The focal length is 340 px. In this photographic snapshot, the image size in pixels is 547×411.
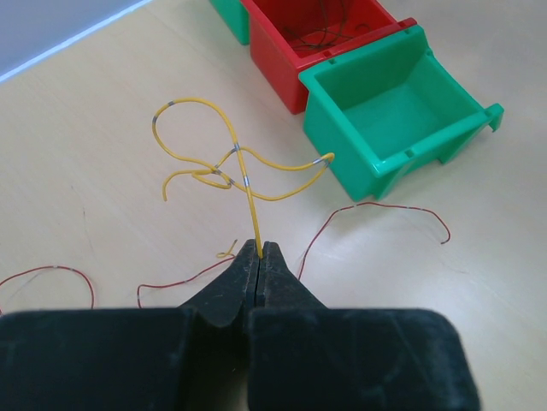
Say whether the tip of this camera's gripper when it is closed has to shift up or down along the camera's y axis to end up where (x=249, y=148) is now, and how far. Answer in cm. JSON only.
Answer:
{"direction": "up", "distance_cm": 8.1}

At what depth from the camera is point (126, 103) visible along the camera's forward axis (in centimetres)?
37.1

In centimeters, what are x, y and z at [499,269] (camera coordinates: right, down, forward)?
(21.2, 5.6, 31.3)

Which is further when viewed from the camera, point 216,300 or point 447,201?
point 447,201

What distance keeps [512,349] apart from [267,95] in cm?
34.4

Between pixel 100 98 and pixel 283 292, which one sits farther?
pixel 100 98

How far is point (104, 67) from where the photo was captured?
390mm

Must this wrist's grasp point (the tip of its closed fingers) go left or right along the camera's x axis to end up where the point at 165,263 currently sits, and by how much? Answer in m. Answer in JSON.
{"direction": "left", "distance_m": 0.094}

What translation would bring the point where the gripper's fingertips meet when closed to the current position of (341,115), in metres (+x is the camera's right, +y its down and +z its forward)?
(0.060, -0.095, 0.129)

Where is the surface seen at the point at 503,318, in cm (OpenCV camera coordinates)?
(20.3, 9.7, 29.5)

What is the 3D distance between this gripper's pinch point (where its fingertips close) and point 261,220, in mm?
173

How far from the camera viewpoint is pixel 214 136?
358 mm

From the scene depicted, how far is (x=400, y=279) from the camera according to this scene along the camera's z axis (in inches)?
12.04

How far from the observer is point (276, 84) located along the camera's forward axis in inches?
14.59

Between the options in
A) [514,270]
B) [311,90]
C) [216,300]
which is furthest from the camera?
[514,270]

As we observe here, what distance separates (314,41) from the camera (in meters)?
0.413

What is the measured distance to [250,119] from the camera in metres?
0.369

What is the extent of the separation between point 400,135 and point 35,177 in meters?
0.382

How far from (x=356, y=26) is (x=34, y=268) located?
1.458 feet

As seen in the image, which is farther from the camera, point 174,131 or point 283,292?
point 174,131

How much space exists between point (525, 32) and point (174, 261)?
0.531m

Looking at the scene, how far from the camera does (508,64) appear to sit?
419 mm

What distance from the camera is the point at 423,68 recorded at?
36.6 centimetres

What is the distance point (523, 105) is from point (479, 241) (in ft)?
0.639

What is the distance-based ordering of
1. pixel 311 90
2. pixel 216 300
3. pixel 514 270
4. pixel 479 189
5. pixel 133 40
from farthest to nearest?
pixel 133 40 → pixel 479 189 → pixel 514 270 → pixel 311 90 → pixel 216 300

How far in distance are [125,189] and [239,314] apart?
0.297m

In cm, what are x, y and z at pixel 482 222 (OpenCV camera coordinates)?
(20.6, 1.2, 33.1)
